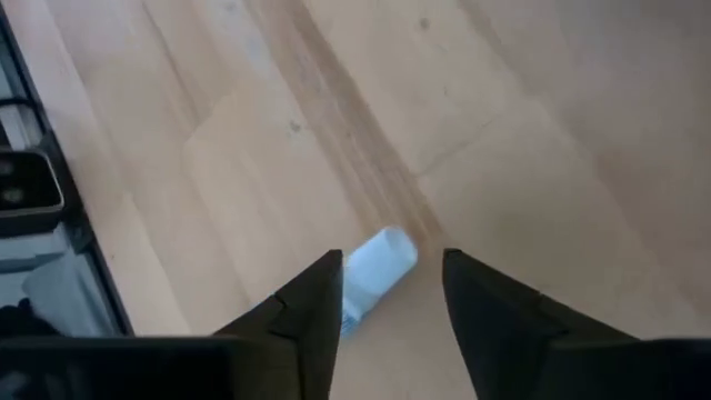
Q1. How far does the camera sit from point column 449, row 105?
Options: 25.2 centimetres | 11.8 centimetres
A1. 11.8 centimetres

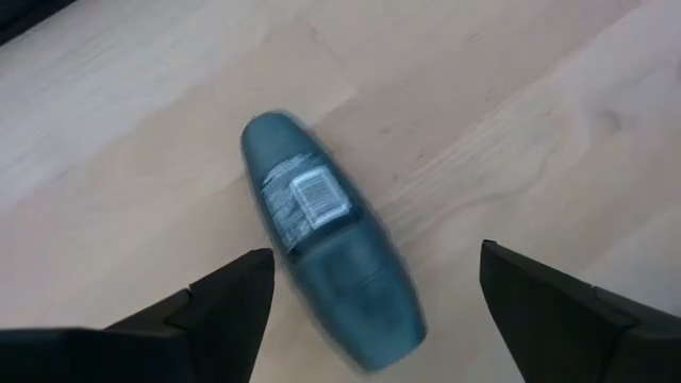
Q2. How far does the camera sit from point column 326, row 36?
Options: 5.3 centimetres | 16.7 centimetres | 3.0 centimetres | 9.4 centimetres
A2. 16.7 centimetres

